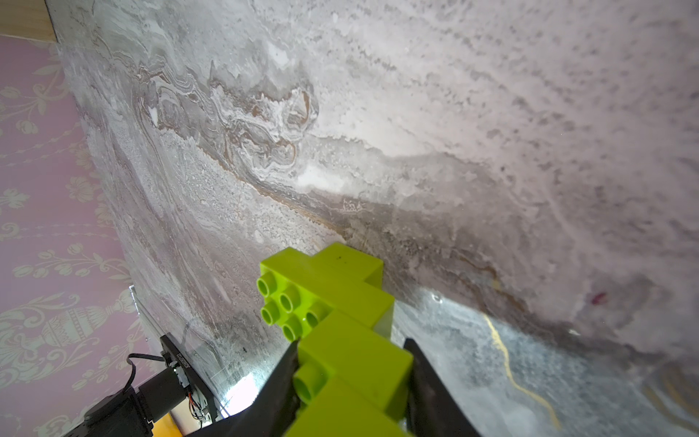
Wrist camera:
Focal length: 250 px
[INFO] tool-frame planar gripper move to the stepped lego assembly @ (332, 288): left by 0.8 cm; up by 1.6 cm
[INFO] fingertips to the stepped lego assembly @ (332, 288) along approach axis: 1.7 cm
